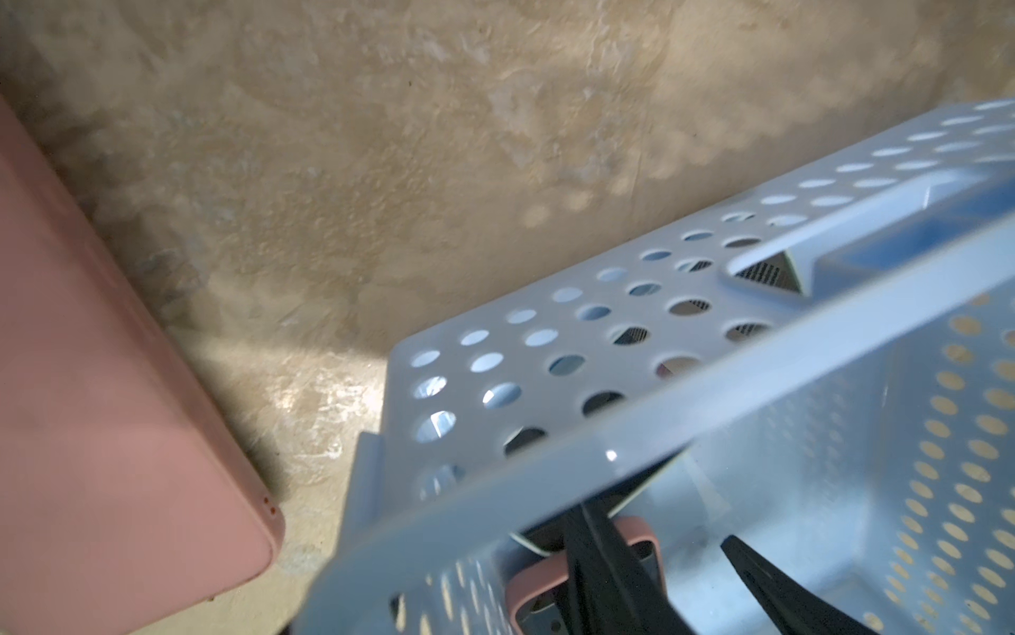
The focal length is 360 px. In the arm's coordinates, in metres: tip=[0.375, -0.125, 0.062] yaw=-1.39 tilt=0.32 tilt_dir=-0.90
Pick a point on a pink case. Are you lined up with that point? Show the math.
Pink case: at (142, 521)
Where the gripper would land: (461, 414)
Gap right in the picture: about -0.094 m
Gap up in the picture: about -0.007 m
Picture right, in the arm's axes = (cos(yaw), sin(yaw)) = (cos(-1.39), sin(-1.39)) = (0.180, -0.984)
Picture up, in the arm's axes = (-sin(yaw), cos(yaw)) = (0.984, 0.180)
Move = gap right * picture right + gap up * picture up = -0.094 * (0.180, -0.984) + (-0.007) * (0.984, 0.180) = (-0.024, 0.091) m
Goal = tip + move = (0.375, -0.125) + (-0.024, 0.091) = (0.351, -0.034) m
Length of the move = sqrt((-0.024)^2 + 0.091^2) = 0.094 m
Lined up (within 0.02 m)? 0.094 >= 0.02, so no
